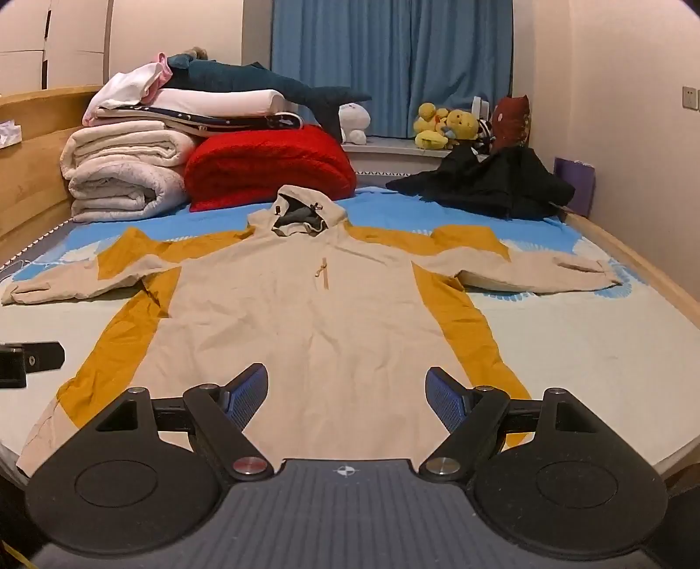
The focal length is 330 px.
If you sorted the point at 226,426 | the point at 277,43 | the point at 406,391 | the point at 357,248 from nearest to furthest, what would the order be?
the point at 226,426 < the point at 406,391 < the point at 357,248 < the point at 277,43

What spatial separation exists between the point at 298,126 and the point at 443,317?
2.973 feet

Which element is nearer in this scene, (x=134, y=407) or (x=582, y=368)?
(x=134, y=407)

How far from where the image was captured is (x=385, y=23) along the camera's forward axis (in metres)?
1.656

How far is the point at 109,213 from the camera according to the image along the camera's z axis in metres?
0.987

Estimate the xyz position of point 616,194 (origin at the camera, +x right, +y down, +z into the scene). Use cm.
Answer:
(123.3, -46.0, 106.8)

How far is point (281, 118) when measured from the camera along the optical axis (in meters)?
1.024

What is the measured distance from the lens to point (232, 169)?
967 millimetres

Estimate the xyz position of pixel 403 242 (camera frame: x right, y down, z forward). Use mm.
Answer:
(132, -123, 764)

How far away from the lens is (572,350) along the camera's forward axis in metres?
0.430

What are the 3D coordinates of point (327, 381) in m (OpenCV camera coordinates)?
(-0.024, 0.103, 0.374)

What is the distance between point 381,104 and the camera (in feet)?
6.400

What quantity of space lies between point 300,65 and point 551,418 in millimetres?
2364

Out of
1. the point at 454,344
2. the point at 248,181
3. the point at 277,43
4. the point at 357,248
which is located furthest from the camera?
the point at 277,43

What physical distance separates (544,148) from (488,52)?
100.0 centimetres

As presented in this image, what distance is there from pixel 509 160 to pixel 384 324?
949mm

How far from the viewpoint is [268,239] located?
2.421 ft

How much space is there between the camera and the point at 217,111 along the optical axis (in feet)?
3.177

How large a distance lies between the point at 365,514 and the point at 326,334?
407 millimetres

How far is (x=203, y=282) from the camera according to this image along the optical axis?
1.879ft

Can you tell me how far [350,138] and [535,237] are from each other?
1.018m

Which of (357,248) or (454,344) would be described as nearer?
(454,344)

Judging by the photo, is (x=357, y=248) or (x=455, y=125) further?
(x=455, y=125)
